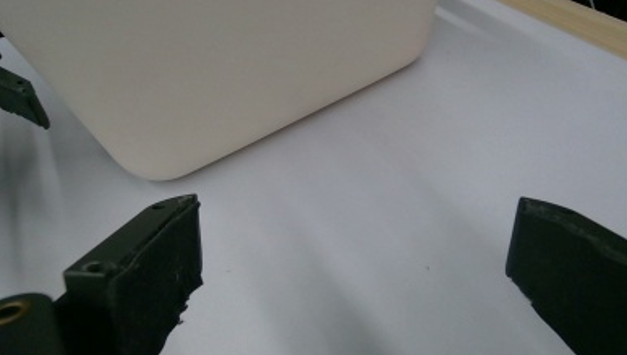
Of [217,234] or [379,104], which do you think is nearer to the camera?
[217,234]

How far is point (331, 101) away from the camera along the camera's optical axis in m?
0.250

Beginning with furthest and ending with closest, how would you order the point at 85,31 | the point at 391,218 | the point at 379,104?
the point at 379,104, the point at 391,218, the point at 85,31

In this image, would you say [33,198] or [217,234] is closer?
[217,234]

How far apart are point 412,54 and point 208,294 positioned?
0.711 feet

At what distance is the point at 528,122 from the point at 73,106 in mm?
273

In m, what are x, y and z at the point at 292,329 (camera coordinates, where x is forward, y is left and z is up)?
(0.168, 0.010, -0.073)

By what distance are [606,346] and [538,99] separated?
0.230 metres

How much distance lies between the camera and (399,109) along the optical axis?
10.06 inches

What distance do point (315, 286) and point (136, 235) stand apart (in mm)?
132

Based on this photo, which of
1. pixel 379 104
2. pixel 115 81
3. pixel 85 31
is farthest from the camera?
pixel 379 104

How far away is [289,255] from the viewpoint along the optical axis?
0.192 metres

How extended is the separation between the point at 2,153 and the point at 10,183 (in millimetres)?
36

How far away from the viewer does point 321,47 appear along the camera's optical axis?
211 mm

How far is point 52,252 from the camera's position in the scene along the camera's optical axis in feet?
0.675

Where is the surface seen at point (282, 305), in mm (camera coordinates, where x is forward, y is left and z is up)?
(176, 15, -64)

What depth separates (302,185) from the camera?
0.724ft

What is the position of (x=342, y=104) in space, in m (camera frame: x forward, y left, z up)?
(0.263, -0.022, 0.054)

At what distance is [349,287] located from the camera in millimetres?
178

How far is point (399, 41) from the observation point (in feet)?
0.804

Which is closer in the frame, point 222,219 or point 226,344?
point 226,344

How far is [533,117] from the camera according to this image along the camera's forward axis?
0.791ft

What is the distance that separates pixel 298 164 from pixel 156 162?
86 mm
